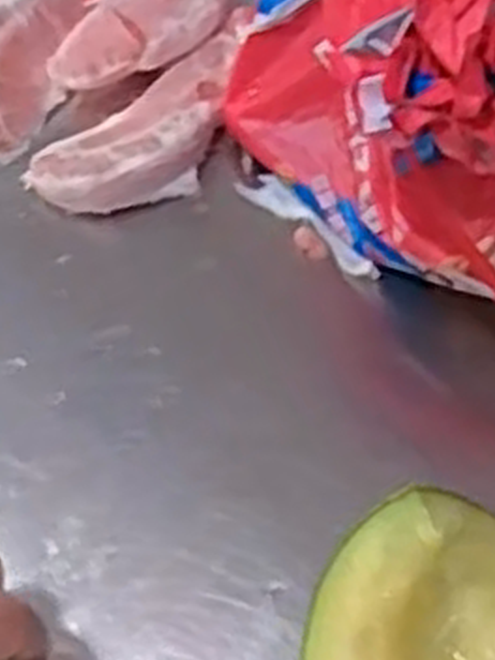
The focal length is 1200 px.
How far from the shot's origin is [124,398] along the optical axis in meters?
0.47

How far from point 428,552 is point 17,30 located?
11.89 inches

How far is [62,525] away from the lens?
44.2cm

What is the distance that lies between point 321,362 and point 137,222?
10.1cm

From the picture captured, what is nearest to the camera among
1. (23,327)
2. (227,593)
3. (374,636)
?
(374,636)

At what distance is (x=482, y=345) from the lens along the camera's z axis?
0.47m

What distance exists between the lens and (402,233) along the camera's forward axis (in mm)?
444

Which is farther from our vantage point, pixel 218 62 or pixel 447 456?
pixel 218 62

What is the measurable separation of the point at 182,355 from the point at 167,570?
8.5 cm

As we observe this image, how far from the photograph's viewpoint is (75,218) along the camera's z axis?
1.657 ft

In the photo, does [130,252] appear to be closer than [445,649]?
No

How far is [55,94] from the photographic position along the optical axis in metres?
0.53

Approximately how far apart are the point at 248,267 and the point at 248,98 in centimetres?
7.0

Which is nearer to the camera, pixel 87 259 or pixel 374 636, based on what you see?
pixel 374 636

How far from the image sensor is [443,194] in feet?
1.41

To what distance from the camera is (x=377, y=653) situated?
365 millimetres

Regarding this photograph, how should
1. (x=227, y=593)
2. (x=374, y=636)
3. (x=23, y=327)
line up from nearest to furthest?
(x=374, y=636) < (x=227, y=593) < (x=23, y=327)

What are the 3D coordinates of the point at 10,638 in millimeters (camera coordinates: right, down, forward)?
(-68, 89, 357)

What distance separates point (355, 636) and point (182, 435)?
11.8 cm

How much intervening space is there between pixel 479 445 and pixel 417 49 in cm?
16.7

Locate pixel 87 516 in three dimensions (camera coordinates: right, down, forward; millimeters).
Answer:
(-58, 68, 443)

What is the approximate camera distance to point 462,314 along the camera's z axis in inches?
18.78

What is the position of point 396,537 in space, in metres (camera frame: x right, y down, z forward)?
(0.045, 0.063, 0.365)
